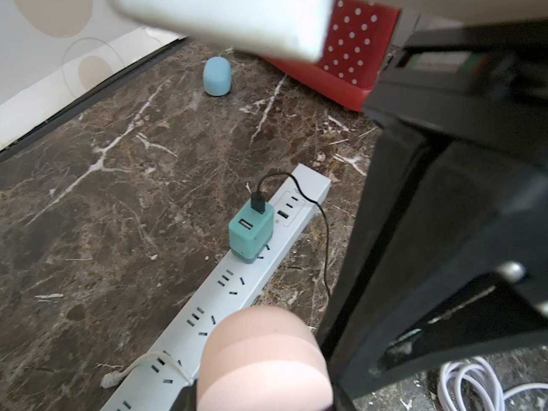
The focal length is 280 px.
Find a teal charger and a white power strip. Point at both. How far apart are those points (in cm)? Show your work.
Teal charger: pixel (252, 224), depth ≈ 23.9 cm
White power strip: pixel (135, 410), depth ≈ 21.4 cm
Difference in the image plane ≈ 16.0 cm
Depth difference = 23.9 − 21.4 = 2.5 cm
Total distance = √(difference in the image plane² + depth difference²) = √(16.0² + 2.5²) = 16.2 cm
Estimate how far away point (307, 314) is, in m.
0.28
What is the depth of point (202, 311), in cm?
25.0
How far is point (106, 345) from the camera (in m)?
0.26
